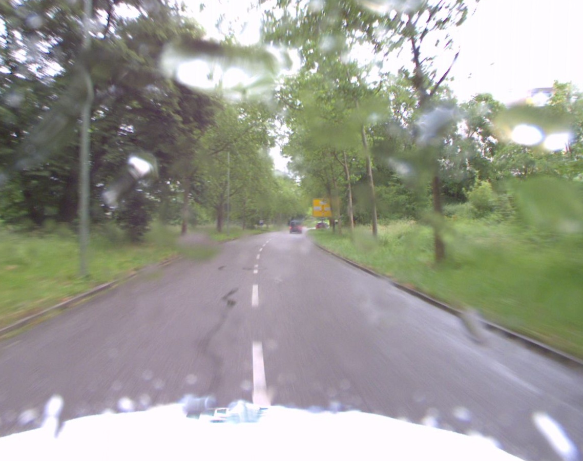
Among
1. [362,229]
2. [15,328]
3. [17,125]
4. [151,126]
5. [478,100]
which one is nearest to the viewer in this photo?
[15,328]

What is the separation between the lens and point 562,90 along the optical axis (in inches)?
1826

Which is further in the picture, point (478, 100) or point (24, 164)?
point (478, 100)

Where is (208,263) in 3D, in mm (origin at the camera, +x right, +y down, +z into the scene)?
(-3113, 1145, 17584)

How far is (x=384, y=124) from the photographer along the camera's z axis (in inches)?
1969

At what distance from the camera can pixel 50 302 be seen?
8.28 meters

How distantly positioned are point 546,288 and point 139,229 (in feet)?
74.8

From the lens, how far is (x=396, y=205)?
38.9m

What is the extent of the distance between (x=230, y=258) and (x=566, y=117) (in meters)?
39.8

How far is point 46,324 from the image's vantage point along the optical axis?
23.4 feet

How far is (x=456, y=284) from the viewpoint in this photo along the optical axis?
36.7ft

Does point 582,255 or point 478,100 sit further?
point 478,100

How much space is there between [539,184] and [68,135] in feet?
67.3

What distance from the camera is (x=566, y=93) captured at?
154 feet

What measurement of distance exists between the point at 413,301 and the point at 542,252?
565 centimetres

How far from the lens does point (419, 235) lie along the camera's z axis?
23.6 metres

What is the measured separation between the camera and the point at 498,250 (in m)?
14.4

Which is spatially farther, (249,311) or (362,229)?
(362,229)

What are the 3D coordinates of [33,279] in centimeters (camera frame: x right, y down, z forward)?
(-587, 109, 1048)

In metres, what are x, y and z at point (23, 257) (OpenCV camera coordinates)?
(-7.78, 0.77, 13.33)

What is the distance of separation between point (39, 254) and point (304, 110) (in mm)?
15634

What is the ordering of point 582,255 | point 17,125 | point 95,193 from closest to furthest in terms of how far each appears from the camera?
point 582,255 < point 17,125 < point 95,193

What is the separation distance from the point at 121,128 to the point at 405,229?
1561 cm
